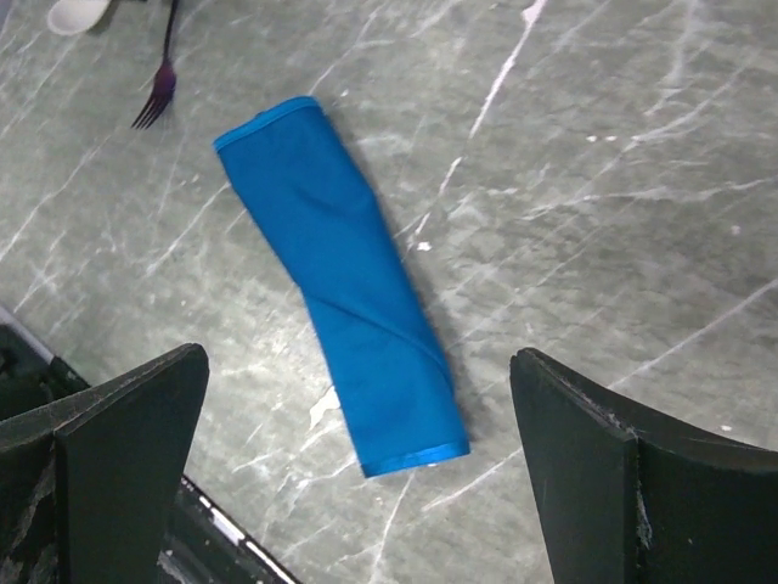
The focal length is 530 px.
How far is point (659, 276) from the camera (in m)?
0.300
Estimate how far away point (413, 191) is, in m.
0.358
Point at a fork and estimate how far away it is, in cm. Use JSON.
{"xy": [163, 85], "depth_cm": 44.3}
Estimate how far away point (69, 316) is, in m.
0.483
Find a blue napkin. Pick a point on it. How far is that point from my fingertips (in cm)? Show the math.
Where the fingertips would meet: pixel (358, 356), depth ≈ 14.9 cm
Blue napkin: pixel (303, 189), depth ≈ 36.4 cm
Forward = object depth − fingertip depth = 36.4 − 14.9 = 21.5 cm
Right of the fingertips ≈ -4.7 cm
Down from the fingertips ≈ -8.8 cm
Total distance = √(forward² + right² + down²) = √(21.5² + (-4.7)² + (-8.8)²) = 23.7 cm
